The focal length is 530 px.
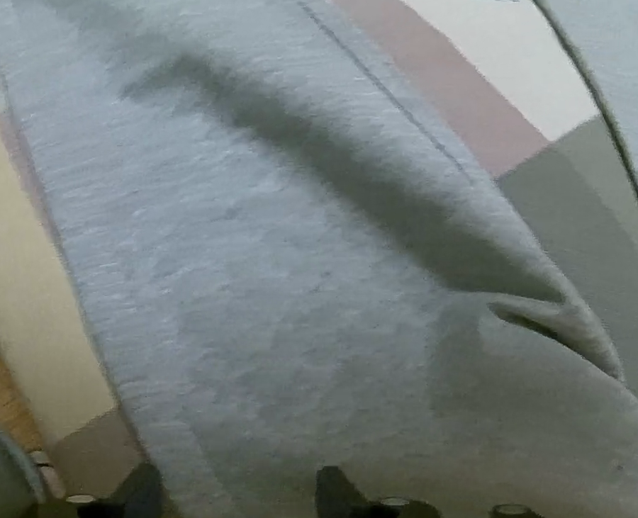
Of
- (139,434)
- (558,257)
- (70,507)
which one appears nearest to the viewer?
(70,507)

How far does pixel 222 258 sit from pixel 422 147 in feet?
0.322

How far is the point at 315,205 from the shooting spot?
0.204m

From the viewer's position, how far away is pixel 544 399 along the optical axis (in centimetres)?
18.0

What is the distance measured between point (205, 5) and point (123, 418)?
20.1cm

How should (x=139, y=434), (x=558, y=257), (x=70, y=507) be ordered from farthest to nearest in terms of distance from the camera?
(x=558, y=257) > (x=139, y=434) > (x=70, y=507)

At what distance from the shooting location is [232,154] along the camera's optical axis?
0.684 ft

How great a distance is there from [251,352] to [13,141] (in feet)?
0.470

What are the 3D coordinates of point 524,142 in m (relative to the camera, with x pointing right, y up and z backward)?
(0.099, 0.059, -0.237)

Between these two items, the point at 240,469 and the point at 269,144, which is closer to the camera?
the point at 240,469

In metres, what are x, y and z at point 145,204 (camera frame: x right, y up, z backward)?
(-0.066, 0.022, -0.196)

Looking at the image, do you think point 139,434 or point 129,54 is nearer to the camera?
point 139,434

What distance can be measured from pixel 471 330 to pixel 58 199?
168mm

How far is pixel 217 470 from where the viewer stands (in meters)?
0.162

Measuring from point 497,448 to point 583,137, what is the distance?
6.61 inches

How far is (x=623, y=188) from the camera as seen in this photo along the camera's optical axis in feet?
0.781

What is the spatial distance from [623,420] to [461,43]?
0.200 metres

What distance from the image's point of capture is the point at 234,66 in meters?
0.227

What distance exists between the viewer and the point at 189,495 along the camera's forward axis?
0.517 feet

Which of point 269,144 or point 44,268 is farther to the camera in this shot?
point 269,144

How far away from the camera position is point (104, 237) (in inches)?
7.44

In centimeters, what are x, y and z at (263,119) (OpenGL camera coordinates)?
(-2.2, 5.9, -21.7)

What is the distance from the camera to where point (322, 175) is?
210 millimetres
